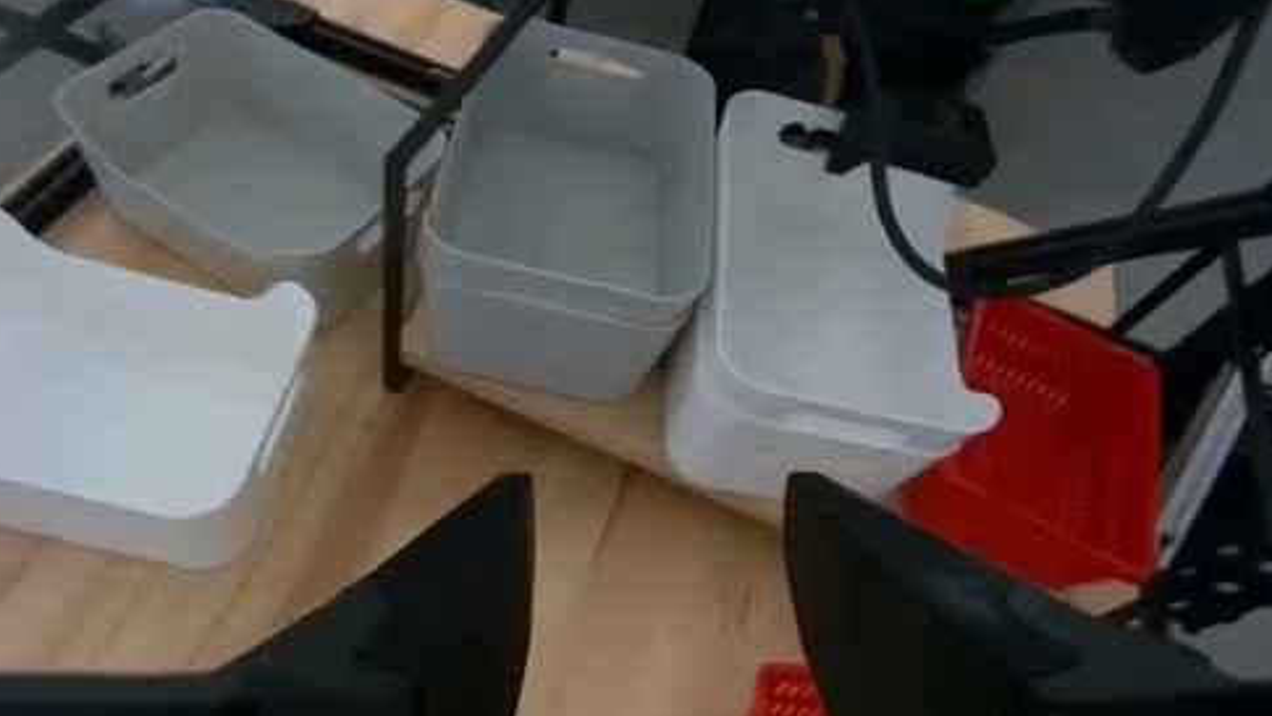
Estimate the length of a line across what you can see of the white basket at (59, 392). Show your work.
True size ≈ 14.5 cm
Edges: (6, 526), (76, 257)
Size in pixels = √((76 − 6)² + (526 − 257)²) = 278 px
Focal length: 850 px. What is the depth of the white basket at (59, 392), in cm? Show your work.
Depth = focal length × true size / size in pixels = 850 × 14.5 / 278 = 44.3 cm
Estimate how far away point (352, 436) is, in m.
0.48
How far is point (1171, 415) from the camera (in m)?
0.57
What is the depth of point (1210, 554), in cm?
67.3
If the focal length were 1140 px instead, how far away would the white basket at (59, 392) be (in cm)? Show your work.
Depth = focal length × true size / size in pixels = 1140 × 14.5 / 278 = 59.5 cm
